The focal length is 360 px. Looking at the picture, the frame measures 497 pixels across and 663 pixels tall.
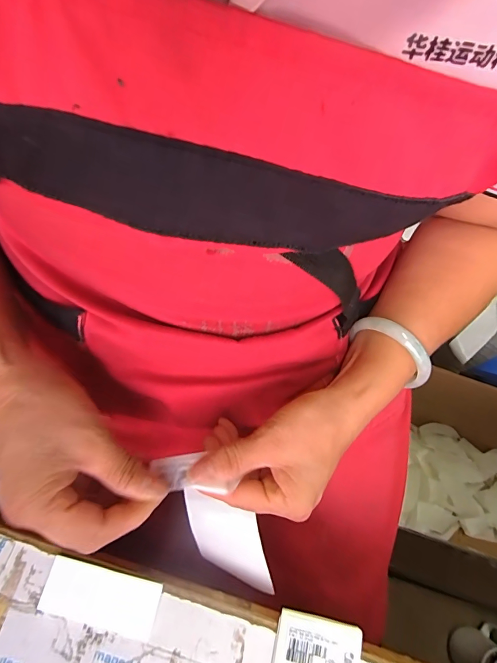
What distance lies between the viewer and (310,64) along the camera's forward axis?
0.137 metres

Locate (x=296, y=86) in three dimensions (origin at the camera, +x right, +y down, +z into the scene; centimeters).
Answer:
(1.9, -9.7, 14.2)

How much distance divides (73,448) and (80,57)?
19.2 cm

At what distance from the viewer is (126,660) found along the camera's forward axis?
0.232 m

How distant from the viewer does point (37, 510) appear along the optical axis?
7.78 inches

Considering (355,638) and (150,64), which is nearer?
(150,64)

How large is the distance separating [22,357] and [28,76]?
0.499 ft

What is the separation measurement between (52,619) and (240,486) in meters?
0.150

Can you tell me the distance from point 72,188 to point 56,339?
0.158 meters

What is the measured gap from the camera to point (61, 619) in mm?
239

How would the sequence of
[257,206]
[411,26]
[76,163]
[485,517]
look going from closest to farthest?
[411,26] → [76,163] → [257,206] → [485,517]

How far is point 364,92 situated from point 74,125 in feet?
0.382

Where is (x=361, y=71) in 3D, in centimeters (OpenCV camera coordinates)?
(4.4, -10.0, 13.9)

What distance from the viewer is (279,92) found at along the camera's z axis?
143 millimetres

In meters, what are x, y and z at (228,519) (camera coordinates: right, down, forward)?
(-0.015, 0.137, 0.263)

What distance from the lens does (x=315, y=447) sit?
237mm

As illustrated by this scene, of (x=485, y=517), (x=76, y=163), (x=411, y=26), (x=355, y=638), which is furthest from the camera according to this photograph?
(x=485, y=517)

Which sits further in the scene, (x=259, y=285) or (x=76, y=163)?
(x=259, y=285)

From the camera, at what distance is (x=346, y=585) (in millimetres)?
306

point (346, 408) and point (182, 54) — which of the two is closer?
point (182, 54)

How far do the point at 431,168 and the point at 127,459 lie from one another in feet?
0.780

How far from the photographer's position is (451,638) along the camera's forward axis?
0.704 meters

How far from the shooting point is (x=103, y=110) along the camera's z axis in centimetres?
14.0
